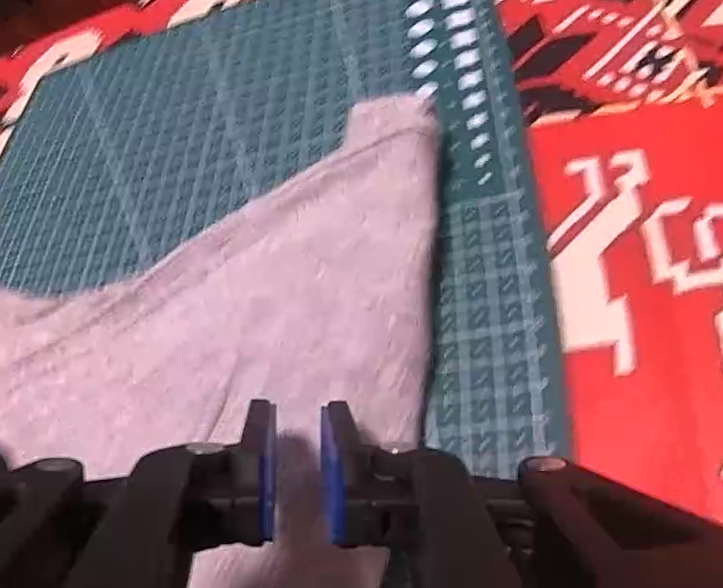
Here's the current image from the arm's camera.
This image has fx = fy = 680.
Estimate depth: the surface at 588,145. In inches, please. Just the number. 9.0
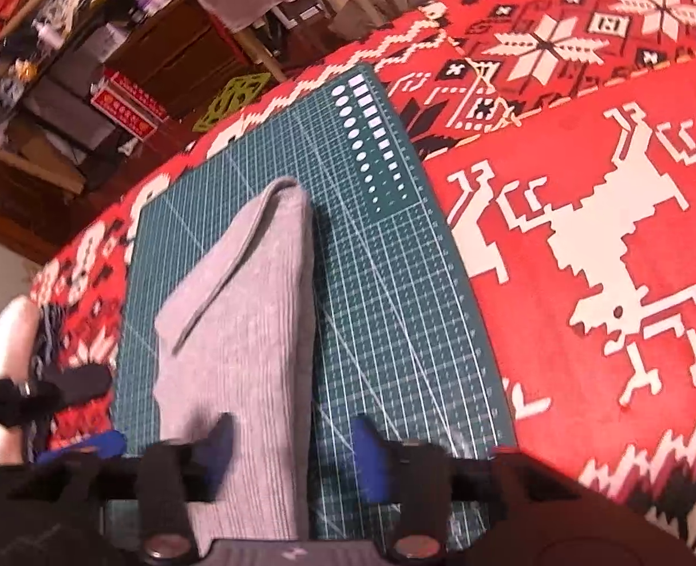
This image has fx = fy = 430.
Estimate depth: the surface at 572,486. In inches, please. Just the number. 2.7
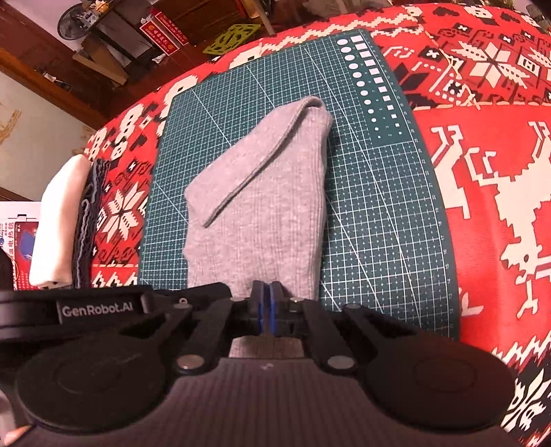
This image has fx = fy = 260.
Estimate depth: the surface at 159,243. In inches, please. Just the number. 10.2
